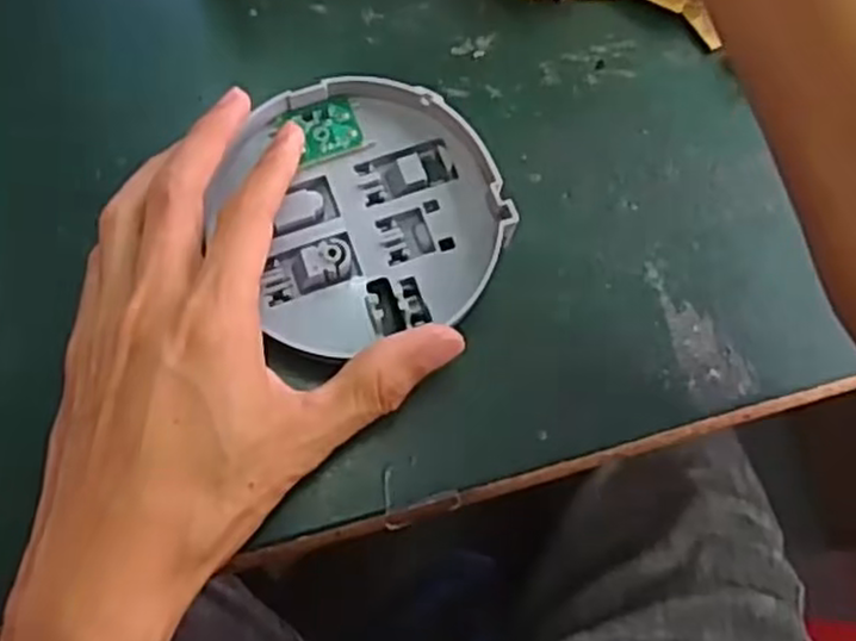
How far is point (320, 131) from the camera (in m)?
0.318
